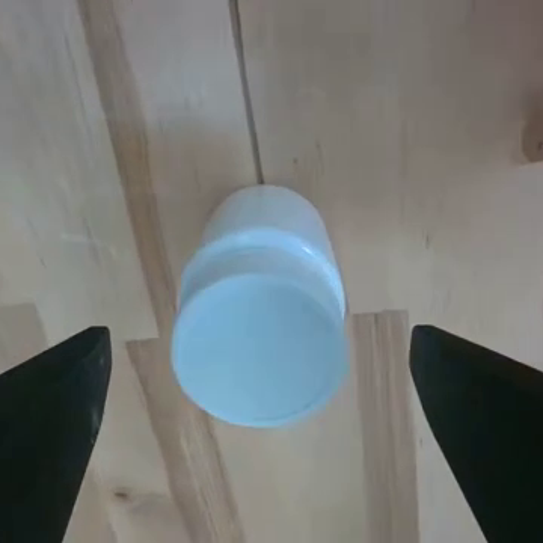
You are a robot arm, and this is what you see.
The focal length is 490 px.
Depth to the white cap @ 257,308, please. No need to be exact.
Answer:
94 mm
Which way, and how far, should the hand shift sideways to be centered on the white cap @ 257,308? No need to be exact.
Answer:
Left 5 mm
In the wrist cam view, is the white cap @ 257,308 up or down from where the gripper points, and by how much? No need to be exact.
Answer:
Up 16 mm
